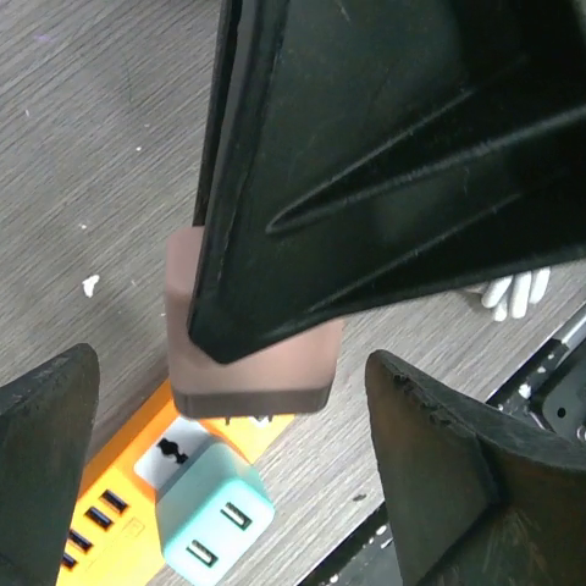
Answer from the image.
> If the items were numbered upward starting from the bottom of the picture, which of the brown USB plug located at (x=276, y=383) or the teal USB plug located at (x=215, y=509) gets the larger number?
the brown USB plug
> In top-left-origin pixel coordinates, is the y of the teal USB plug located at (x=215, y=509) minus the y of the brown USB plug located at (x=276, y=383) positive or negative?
positive
